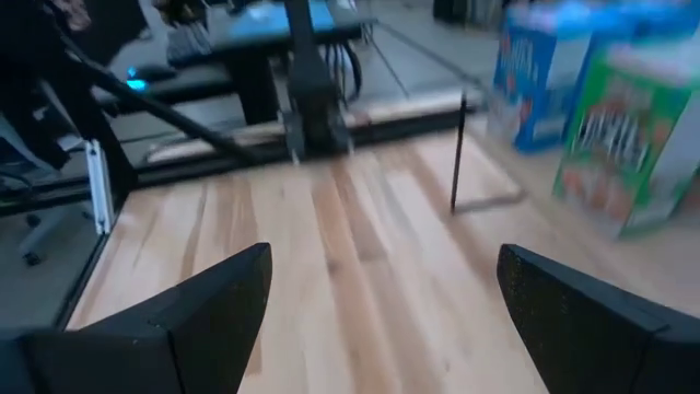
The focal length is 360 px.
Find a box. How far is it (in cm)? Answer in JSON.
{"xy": [630, 160], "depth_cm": 23.6}
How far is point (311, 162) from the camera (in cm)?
68.2
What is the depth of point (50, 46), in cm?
49.8
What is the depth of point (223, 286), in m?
0.07
